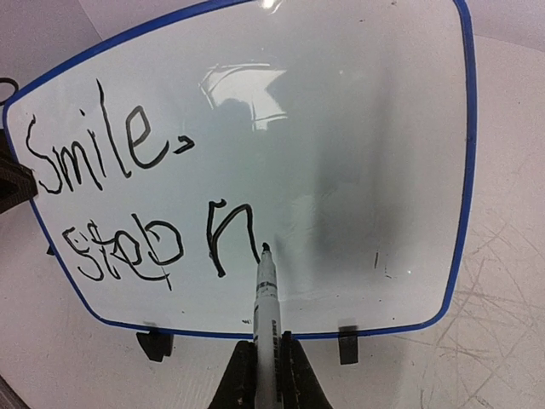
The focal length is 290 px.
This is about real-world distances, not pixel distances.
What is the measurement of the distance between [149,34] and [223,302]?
0.549 feet

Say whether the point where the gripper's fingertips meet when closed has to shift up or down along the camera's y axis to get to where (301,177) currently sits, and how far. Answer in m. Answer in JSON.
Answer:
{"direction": "up", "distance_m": 0.065}

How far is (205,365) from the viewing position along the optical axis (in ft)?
0.719

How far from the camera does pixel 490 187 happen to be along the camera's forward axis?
0.237 meters

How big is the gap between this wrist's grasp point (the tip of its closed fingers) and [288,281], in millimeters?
79

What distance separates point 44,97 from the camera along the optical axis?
0.141 meters

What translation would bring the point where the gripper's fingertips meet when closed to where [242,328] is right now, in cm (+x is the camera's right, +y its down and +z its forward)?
(-2.0, 3.8, 10.5)

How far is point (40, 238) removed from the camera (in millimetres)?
338

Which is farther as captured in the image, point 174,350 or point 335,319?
point 174,350

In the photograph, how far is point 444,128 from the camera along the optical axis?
0.388 ft

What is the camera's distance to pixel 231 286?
18.2cm

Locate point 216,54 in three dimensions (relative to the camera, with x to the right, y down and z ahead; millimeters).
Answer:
(-23, -69, 120)

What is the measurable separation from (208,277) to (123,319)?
0.111 m

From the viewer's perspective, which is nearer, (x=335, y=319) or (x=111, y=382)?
(x=335, y=319)

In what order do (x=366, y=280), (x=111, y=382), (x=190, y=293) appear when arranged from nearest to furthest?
(x=366, y=280) → (x=190, y=293) → (x=111, y=382)

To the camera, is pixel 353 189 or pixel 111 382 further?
pixel 111 382

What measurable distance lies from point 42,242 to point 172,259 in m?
0.303

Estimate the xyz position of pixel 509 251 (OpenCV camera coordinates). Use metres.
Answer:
(0.222, 0.043, 0.203)

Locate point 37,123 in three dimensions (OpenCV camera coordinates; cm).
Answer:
(-15.5, -5.5, 15.0)

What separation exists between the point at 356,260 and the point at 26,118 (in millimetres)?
235

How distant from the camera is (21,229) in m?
0.360

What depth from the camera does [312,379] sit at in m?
0.068

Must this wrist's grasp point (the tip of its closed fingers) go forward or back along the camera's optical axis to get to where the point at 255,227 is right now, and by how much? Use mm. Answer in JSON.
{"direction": "forward", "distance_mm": 65}

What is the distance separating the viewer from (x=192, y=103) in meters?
0.133

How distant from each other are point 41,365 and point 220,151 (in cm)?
34.2

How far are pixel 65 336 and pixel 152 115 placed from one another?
281 millimetres

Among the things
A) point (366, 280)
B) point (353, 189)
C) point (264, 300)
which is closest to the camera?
point (264, 300)
